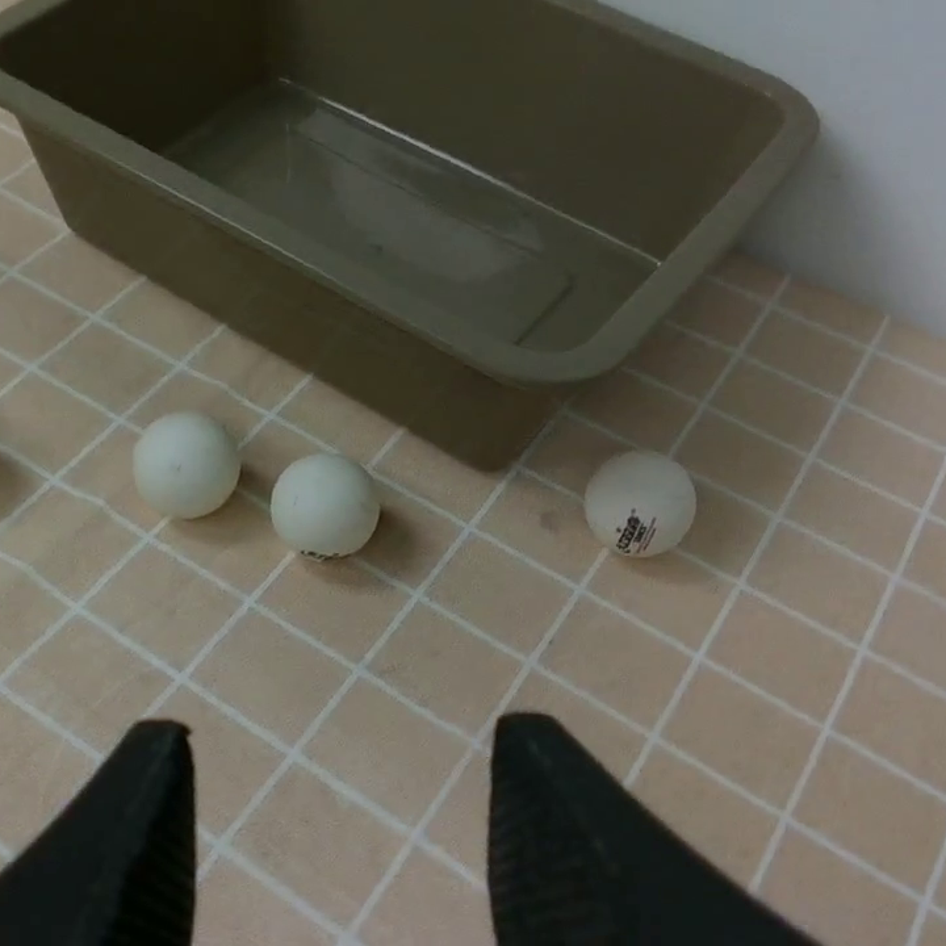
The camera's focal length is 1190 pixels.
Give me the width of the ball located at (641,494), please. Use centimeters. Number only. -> 3.9
